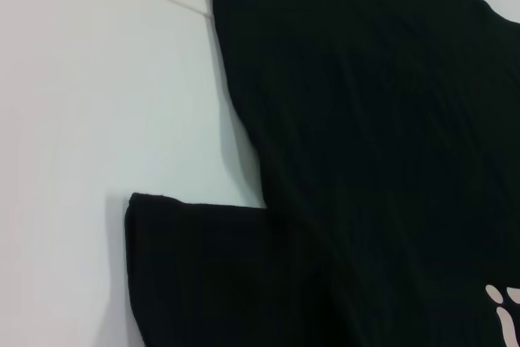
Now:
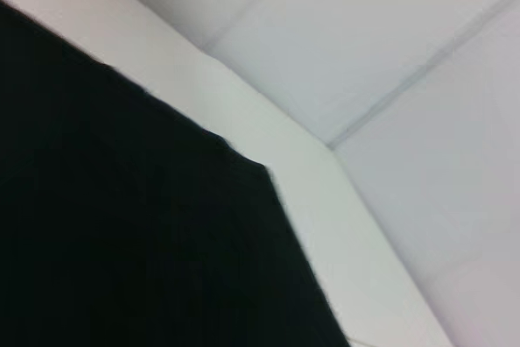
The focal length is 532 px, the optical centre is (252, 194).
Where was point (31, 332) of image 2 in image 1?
[399, 148]
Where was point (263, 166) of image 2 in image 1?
out of view
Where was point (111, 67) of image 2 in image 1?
out of view
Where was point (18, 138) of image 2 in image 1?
[351, 14]
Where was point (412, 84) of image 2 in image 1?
out of view
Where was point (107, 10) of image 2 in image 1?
out of view
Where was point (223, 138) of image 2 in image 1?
[485, 3]
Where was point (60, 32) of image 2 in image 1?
out of view
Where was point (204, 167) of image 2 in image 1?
[476, 31]
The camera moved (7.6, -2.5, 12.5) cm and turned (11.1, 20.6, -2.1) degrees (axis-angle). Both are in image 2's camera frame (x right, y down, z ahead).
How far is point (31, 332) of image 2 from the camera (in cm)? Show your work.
Match in image 1: (399, 148)
Lens distortion: small
Corrected for the turn = (399, 148) rotated by (-11.1, -20.6, 2.1) degrees = (203, 254)
Parallax in x = 203 − 31 = 172 px
Pixels from centre = 203 − 252 = -49 px
Depth = (focal length × move right − pixels from centre × move ahead) / parallax = (532 × 7.6 − (-49) × 12.5) / 172 = (4043.2 − (-612.5)) / 172 = 4655.7 / 172 = 27.1 cm
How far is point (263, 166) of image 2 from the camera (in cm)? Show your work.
Match in image 1: out of view, so can't triangulate
Estimated depth ≈ 75.9 cm
